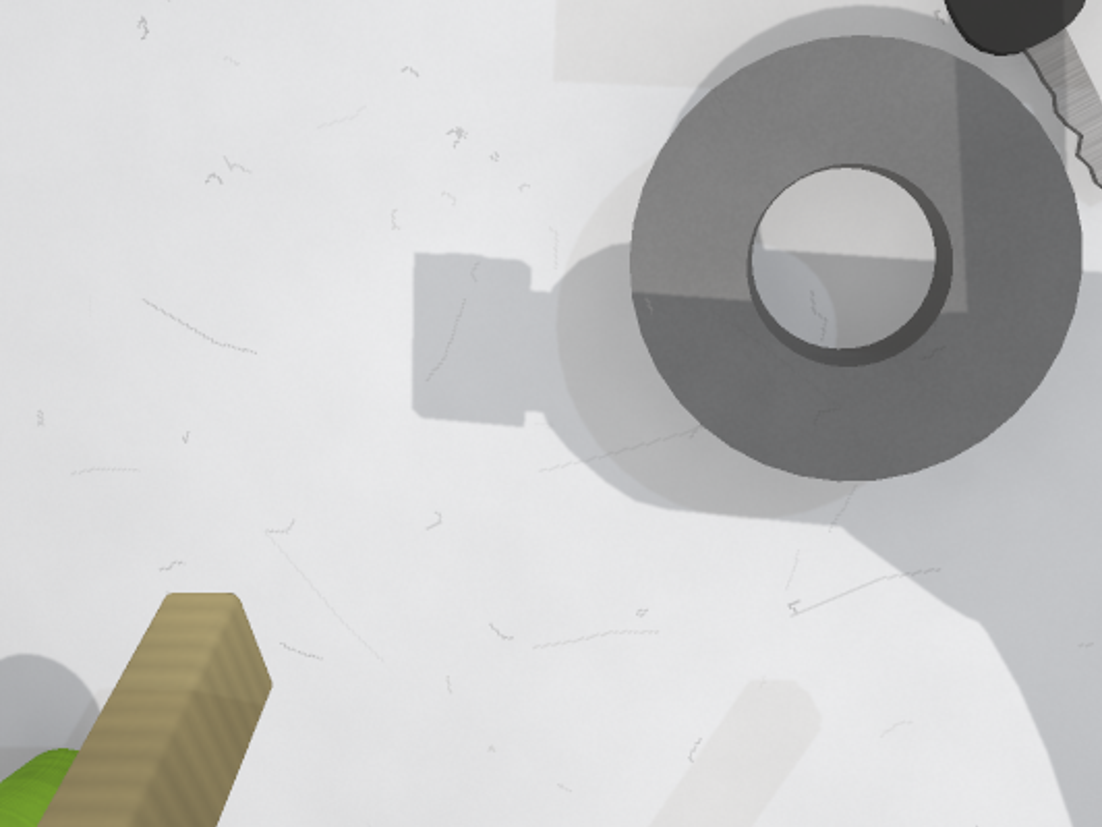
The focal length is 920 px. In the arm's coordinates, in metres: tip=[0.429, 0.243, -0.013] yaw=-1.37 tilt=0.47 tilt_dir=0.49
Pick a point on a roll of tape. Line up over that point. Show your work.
Roll of tape: pixel (970, 299)
Going straight down, the gripper lands at: (766, 468)
Offset right in the image ≈ 0.030 m
Offset up in the image ≈ 0.034 m
Image right, in the arm's axes = (cos(yaw), sin(yaw)) = (cos(-1.37), sin(-1.37)) = (0.199, -0.980)
Image up, in the arm's axes = (-sin(yaw), cos(yaw)) = (0.980, 0.199)
Move = offset right * image right + offset up * image up = 0.030 * (0.199, -0.980) + 0.034 * (0.980, 0.199) = (0.039, -0.023) m
New position = tip + move = (0.429, 0.243) + (0.039, -0.023) = (0.468, 0.220) m
Distance to move = sqrt(0.039^2 + (-0.023)^2) = 0.045 m
Lined up before moving (within 0.02 m)? 0.045 >= 0.02, so no
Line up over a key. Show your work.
Key: pixel (1036, 19)
Going straight down, the gripper lands at: (766, 468)
Offset right in the image ≈ 0.041 m
Offset up in the image ≈ 0.078 m
Image right, in the arm's axes = (cos(yaw), sin(yaw)) = (cos(-1.37), sin(-1.37)) = (0.199, -0.980)
Image up, in the arm's axes = (-sin(yaw), cos(yaw)) = (0.980, 0.199)
Move = offset right * image right + offset up * image up = 0.041 * (0.199, -0.980) + 0.078 * (0.980, 0.199) = (0.085, -0.025) m
New position = tip + move = (0.429, 0.243) + (0.085, -0.025) = (0.514, 0.218) m
Distance to move = sqrt(0.085^2 + (-0.025)^2) = 0.089 m
Lined up before moving (within 0.02 m)? 0.089 >= 0.02, so no
